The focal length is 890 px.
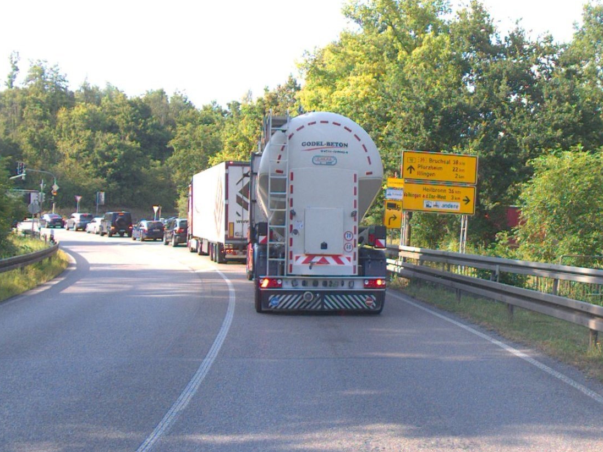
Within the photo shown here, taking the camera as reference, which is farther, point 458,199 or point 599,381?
point 458,199

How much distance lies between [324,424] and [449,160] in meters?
24.9

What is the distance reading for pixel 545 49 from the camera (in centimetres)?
4067

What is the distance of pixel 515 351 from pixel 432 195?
19821 millimetres

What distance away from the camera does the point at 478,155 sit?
35.4m

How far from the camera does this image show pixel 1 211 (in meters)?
31.7

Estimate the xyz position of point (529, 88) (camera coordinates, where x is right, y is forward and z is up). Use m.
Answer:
(10.58, 40.61, 6.09)

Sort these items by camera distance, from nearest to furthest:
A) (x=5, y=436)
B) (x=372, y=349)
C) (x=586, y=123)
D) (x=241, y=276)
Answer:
1. (x=5, y=436)
2. (x=372, y=349)
3. (x=241, y=276)
4. (x=586, y=123)

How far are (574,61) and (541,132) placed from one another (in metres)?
5.47

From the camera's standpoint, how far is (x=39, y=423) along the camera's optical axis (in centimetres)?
745

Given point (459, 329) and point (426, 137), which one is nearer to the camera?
point (459, 329)

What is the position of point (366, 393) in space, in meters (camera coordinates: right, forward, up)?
(0.64, 8.69, -1.57)

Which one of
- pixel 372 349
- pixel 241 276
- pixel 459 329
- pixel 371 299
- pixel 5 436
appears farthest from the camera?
pixel 241 276

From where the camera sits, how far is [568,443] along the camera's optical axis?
6512 mm

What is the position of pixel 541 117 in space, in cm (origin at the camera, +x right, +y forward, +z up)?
(1039, 3777, 449)

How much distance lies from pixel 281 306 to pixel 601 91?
3545 centimetres

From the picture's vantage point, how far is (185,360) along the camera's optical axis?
10.9 meters

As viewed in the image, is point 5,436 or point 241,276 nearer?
point 5,436

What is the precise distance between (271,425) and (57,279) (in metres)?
22.4

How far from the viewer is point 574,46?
42.1 metres

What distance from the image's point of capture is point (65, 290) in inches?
922

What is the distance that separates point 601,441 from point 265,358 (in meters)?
5.26

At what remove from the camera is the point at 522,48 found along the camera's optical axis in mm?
41838
